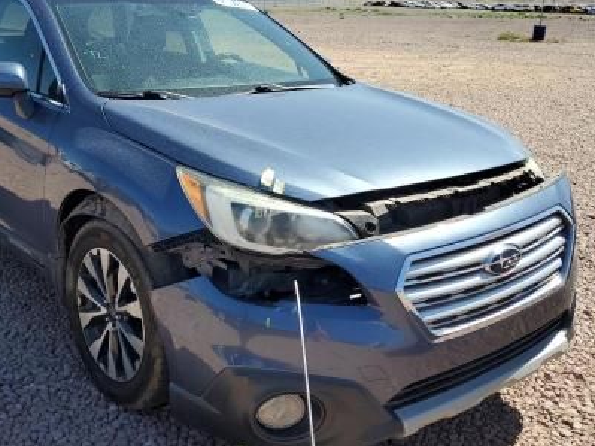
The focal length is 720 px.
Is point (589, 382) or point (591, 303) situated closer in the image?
point (589, 382)

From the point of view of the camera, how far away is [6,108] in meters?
3.53

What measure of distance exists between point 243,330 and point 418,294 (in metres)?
0.60

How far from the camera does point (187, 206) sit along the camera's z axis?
2.55 metres

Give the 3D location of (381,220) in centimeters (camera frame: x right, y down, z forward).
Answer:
(29, -1, 257)

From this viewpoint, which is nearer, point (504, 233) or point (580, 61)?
point (504, 233)

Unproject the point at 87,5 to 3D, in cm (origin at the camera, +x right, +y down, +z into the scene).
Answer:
(-110, -114, 366)

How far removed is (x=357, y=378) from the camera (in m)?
2.43

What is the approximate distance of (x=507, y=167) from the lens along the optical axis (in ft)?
10.1

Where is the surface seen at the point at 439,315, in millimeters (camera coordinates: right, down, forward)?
(480, 315, 2513)

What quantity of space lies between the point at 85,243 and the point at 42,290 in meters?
1.43

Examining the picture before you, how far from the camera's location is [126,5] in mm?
3809

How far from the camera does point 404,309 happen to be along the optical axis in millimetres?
2423

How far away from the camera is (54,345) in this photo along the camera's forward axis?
3.63m

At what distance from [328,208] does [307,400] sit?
655 mm

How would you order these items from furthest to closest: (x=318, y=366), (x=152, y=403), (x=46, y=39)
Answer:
1. (x=46, y=39)
2. (x=152, y=403)
3. (x=318, y=366)

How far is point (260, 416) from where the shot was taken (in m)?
2.51

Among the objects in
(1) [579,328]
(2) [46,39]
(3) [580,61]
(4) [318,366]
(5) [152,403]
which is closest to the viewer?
(4) [318,366]

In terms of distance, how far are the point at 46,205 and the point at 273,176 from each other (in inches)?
51.3

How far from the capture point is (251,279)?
96.7 inches

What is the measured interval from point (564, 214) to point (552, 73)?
51.9 feet

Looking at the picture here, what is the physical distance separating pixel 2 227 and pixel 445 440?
8.08 feet

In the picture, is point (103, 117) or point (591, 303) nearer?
point (103, 117)
